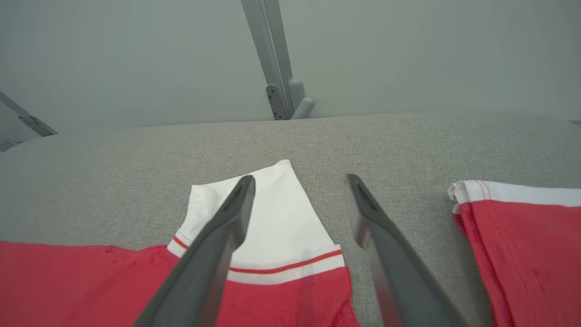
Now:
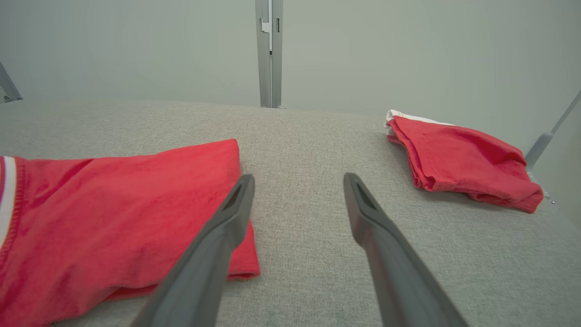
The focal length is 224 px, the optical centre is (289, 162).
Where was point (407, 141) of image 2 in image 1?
[499, 296]
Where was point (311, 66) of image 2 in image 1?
[326, 22]
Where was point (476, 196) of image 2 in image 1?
out of view
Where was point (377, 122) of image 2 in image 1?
[434, 158]
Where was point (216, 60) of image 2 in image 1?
[197, 36]
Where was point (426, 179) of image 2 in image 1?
out of view
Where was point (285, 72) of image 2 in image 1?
[291, 36]
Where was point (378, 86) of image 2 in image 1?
[431, 36]
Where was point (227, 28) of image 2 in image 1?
out of view
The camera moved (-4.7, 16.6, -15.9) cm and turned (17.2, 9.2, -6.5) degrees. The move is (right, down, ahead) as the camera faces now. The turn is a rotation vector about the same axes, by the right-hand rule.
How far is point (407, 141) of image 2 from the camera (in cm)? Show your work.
Match in image 1: (499, 296)
Lens distortion: too large to triangulate
Estimated depth ≈ 28.1 cm
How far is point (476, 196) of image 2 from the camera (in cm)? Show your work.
Match in image 1: out of view, so can't triangulate
Estimated depth ≈ 24.5 cm
